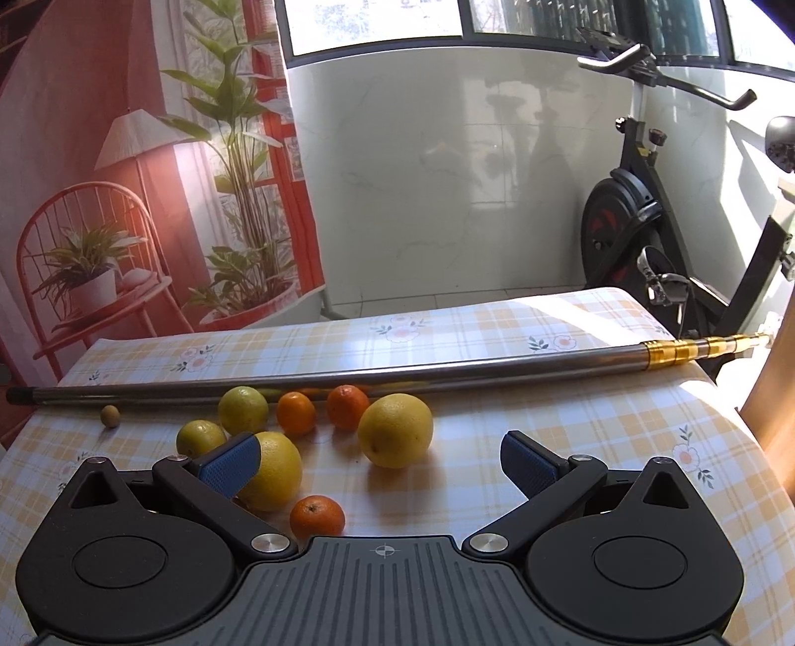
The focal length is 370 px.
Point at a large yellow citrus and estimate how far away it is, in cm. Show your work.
Pixel: (394, 430)
Edges: (356, 431), (433, 431)
Size in pixels = 433 − 356 = 77 px
True size ≈ 5.7 cm
Depth = focal length × true size ÷ size in pixels = 370 × 5.7 ÷ 77 = 27.4 cm
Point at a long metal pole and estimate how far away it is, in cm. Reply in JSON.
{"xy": [347, 380], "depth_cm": 34.5}
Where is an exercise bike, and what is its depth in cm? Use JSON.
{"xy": [641, 218], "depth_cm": 78.3}
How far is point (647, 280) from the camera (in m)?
0.601
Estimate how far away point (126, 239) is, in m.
0.775
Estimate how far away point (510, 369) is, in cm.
32.9
